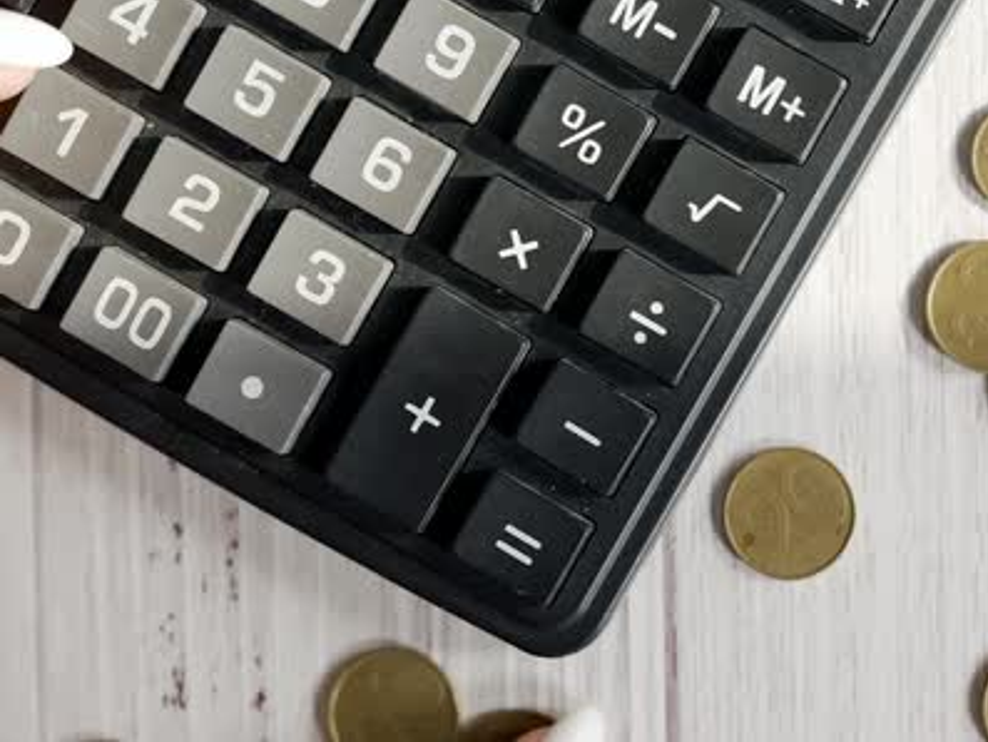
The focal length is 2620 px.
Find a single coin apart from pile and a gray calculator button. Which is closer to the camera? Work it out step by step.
Single coin apart from pile: pixel (790, 514), depth ≈ 39.6 cm
Gray calculator button: pixel (384, 165), depth ≈ 34.4 cm
Comparison: 34.4 < 39.6
Answer: gray calculator button
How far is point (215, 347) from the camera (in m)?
0.343
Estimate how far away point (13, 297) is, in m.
0.344
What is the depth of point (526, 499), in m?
0.347
